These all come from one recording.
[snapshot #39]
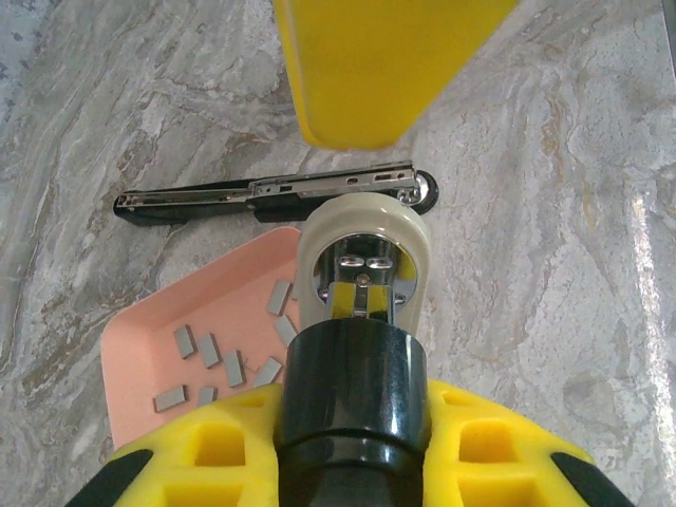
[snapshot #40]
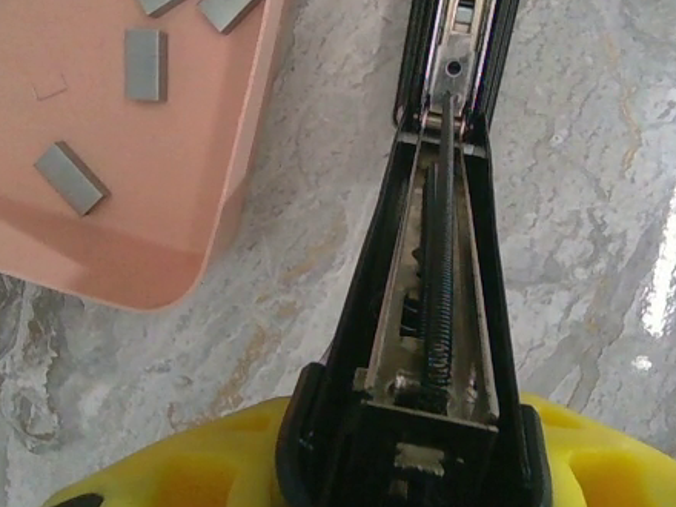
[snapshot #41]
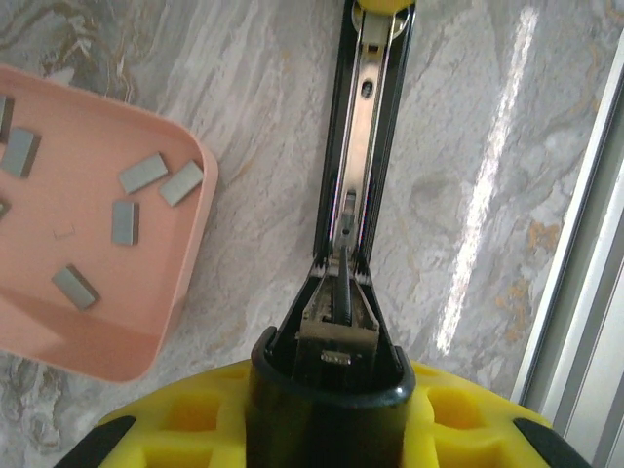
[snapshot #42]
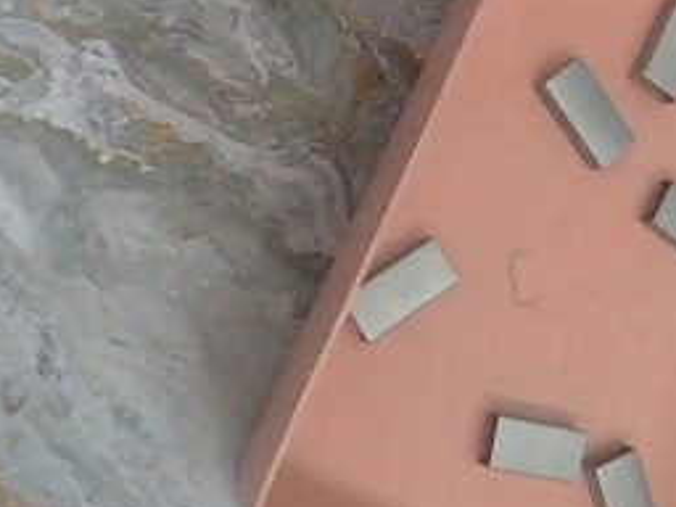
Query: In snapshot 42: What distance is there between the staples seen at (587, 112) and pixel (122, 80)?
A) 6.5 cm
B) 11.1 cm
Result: B
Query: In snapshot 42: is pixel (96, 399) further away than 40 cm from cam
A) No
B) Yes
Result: A
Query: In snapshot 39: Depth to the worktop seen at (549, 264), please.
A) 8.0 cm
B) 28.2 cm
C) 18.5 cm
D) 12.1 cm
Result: B
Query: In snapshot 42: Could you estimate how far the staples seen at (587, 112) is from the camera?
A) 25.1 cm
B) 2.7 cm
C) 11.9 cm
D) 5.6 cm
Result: A
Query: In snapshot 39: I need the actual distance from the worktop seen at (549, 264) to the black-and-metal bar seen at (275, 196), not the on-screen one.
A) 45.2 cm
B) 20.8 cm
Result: B
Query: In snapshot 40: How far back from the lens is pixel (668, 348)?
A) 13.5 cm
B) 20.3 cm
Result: B
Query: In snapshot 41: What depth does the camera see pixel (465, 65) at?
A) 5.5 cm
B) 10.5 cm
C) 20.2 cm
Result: C
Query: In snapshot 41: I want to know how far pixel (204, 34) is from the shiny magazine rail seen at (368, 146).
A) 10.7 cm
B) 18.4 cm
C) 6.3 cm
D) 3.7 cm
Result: A
